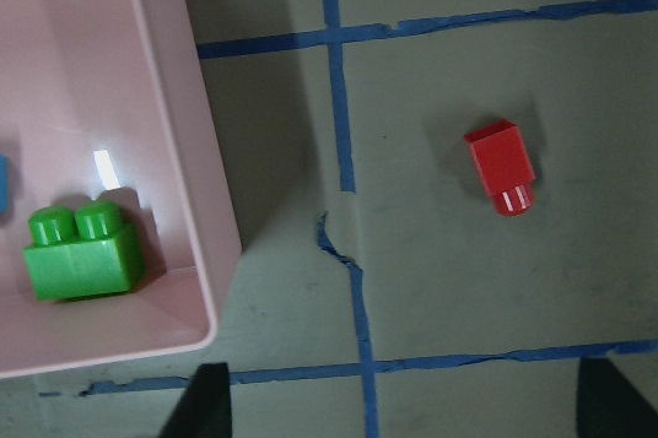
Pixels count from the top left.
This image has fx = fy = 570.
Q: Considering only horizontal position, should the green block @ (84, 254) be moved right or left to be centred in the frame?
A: Right
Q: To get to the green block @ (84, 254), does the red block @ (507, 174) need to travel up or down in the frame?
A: Down
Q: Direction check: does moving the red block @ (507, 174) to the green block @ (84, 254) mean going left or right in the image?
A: Left
